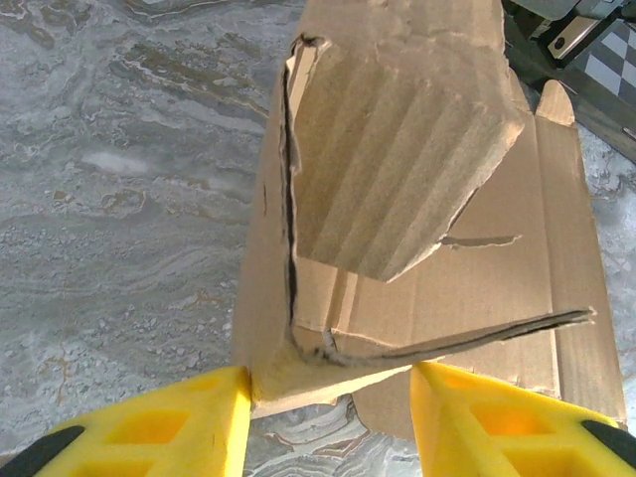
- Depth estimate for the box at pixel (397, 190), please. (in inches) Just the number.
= 3.8
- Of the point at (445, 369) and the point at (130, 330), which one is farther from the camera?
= point at (130, 330)
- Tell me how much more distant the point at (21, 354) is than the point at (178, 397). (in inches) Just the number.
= 3.7
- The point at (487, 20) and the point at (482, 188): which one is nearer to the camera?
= point at (487, 20)
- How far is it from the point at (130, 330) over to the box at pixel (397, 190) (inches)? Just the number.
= 6.0
